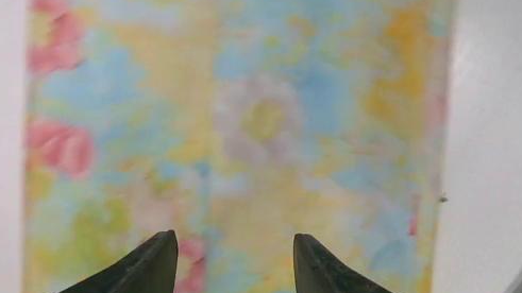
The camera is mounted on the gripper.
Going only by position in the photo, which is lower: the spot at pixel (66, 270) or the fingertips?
the spot at pixel (66, 270)

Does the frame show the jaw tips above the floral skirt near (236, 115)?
no

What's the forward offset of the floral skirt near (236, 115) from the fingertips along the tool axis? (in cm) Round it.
10

